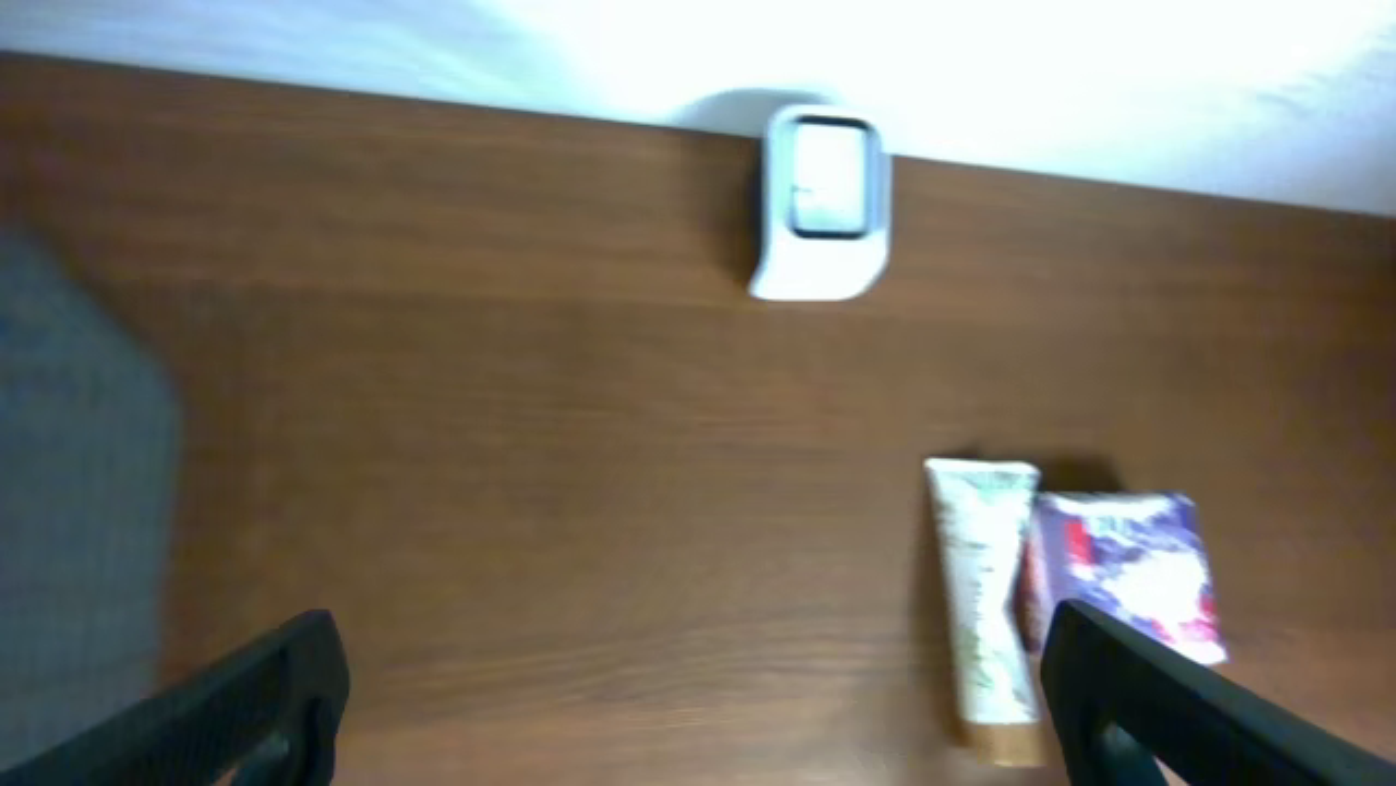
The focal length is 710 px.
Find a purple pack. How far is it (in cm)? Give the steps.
Pixel: (1117, 555)
Opposite edges: (1024, 579), (1209, 579)
Size in pixels = 1209 − 1024 = 185 px
Actual size ≈ 13.7 cm
Distance = focal length × actual size / size in pixels = 710 × 13.7 / 185 = 52.6 cm
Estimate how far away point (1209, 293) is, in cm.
67.5
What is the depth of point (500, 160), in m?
0.525
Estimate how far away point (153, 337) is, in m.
0.438
